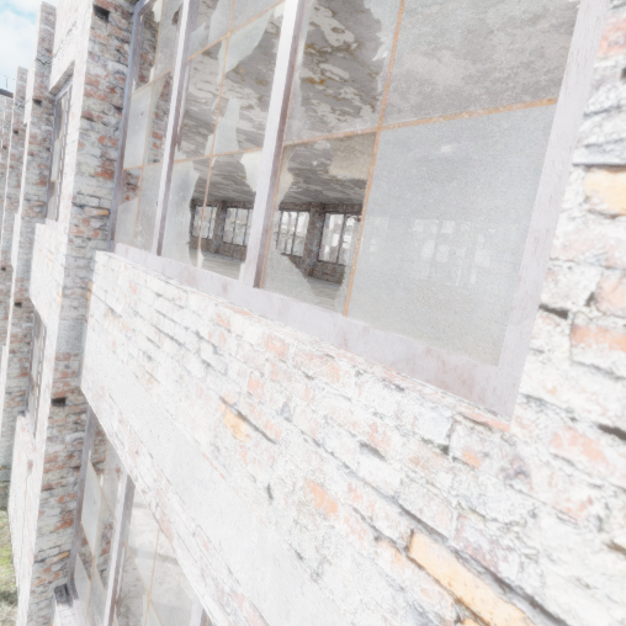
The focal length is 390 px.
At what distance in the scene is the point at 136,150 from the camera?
3.76 m

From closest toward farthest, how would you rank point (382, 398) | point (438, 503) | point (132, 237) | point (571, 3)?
point (438, 503), point (382, 398), point (571, 3), point (132, 237)

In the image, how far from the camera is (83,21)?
3573 millimetres

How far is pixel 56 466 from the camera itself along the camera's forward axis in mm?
3981

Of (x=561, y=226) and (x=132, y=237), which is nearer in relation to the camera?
(x=561, y=226)

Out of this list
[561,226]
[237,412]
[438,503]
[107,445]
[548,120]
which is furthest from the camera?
[548,120]

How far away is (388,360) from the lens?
121 centimetres

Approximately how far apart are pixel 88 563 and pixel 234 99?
21.2ft

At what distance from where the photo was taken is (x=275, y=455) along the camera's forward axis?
1.44m

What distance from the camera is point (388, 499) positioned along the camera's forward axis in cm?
106

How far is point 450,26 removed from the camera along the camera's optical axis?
3.38m

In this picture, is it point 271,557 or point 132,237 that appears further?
point 132,237

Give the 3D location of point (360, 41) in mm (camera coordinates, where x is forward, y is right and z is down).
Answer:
(3885, 486, -2767)

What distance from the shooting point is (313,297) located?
9239 millimetres

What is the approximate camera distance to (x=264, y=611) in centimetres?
146

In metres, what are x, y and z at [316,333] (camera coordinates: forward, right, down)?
(1.47, 0.01, 0.07)

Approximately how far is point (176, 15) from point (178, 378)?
11.8 feet

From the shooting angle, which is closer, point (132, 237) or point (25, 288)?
point (132, 237)

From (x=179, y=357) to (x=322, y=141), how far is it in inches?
261

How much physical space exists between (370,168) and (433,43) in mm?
5455

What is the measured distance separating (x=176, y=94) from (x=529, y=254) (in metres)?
2.60

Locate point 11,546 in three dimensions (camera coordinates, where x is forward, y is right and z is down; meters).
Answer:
(6.98, -5.06, 3.92)

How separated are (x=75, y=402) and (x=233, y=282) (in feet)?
9.68
